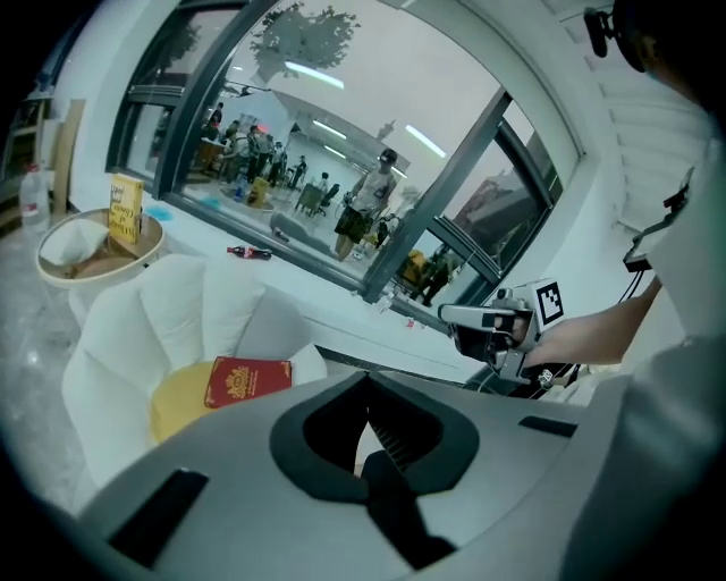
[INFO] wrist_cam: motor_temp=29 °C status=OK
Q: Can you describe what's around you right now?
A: A white, shell-shaped chair with a yellow cushion sits by a large window, next to a small round table. Through the glass there's a bright room with several people in it, and on the right someone's arm is reaching toward a device with a black-and-white square marker. Your own black gripper jaws are at the bottom of the view.
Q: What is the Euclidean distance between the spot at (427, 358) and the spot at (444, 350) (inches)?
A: 6.7 inches
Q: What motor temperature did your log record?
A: 29 °C.
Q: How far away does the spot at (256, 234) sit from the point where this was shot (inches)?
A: 35.1 inches
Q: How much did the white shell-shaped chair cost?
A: I can't tell from the photo.
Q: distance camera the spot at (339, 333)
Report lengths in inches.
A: 35.7 inches
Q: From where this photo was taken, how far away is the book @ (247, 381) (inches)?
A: 16.6 inches
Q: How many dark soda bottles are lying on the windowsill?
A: Just one.
